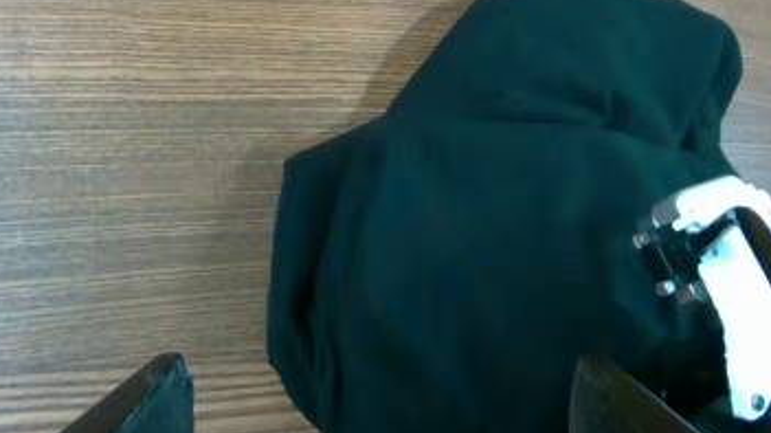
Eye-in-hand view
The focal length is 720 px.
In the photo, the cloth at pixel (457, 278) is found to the right of the gripper.
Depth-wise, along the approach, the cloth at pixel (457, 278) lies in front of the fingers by 18.2 cm.
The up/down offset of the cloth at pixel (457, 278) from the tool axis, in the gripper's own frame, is 12.1 cm down.
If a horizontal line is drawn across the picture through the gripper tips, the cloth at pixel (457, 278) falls above it.
